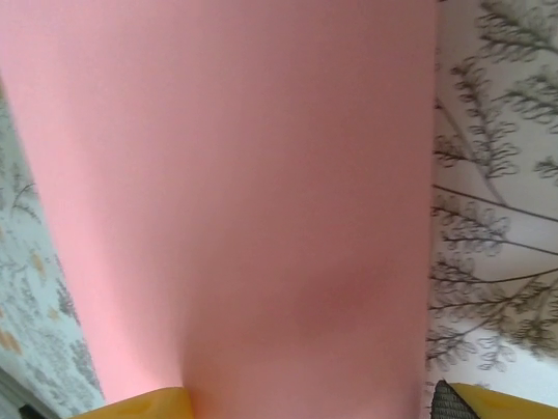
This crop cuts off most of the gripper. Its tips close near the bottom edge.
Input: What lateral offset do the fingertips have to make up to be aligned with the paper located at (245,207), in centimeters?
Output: Left 1.2 cm.
